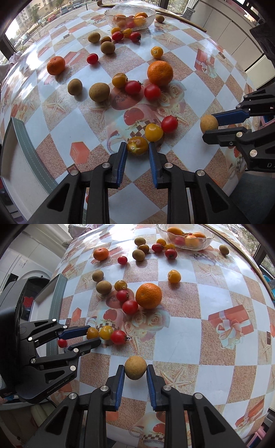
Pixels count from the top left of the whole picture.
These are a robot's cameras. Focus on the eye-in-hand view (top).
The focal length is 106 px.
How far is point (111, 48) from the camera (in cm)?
15.1
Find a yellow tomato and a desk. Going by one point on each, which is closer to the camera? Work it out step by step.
Yellow tomato: at (137, 145), depth ≈ 11.1 cm
Desk: at (197, 89), depth ≈ 15.6 cm
Depths: 11.1 < 15.6
Answer: yellow tomato
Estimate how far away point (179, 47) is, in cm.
18.5
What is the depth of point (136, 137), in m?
0.119
